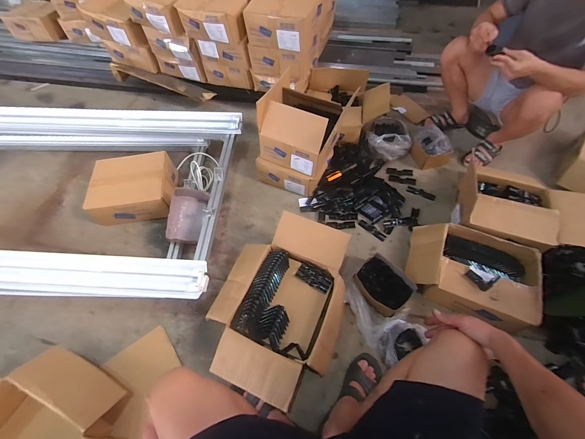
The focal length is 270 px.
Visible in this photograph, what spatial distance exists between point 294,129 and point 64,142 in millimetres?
1253

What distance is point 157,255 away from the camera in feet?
3.619

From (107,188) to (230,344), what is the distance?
2.716ft

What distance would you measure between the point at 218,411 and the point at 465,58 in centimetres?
161.5

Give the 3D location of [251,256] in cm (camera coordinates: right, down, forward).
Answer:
(-15.5, 13.9, 100.5)

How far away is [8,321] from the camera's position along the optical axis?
979 mm

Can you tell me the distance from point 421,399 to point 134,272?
35.26 inches

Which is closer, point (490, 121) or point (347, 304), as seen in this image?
point (347, 304)

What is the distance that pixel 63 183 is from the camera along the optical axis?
1319mm

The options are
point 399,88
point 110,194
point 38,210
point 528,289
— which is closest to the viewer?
point 528,289

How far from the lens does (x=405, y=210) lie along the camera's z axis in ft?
4.009

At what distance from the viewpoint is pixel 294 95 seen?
1.198 m

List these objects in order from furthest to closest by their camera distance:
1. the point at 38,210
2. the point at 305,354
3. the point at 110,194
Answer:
the point at 38,210 → the point at 110,194 → the point at 305,354

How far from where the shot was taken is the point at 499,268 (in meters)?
1.050

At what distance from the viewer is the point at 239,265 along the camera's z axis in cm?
101.8

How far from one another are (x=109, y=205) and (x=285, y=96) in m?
0.878

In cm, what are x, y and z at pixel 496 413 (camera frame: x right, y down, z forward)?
(68.0, 64.7, 89.2)

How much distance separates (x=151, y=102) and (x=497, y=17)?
5.920 feet

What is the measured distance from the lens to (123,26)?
133.3 cm

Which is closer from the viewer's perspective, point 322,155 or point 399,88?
point 322,155

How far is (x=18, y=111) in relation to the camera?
4.397ft

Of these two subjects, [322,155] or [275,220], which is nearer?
[322,155]

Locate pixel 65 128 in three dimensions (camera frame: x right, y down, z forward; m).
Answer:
(-1.180, -0.470, 1.390)
